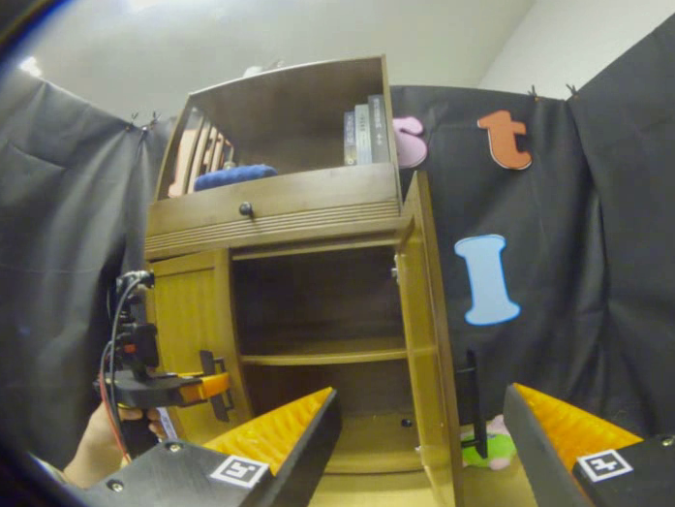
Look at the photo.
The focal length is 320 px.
Of the pair the spot at 365,153 and the spot at 278,453, the one farther out is the spot at 365,153.
From where the picture was taken, the spot at 497,456 is about 46.0 cm away.
Between the spot at 390,36 and the spot at 519,287, the one that lies farther from the camera is the spot at 390,36.
The distance between the camera and the spot at 465,140 comes out to 102.0 cm.
The depth of the spot at 624,331 is 66.0 cm.
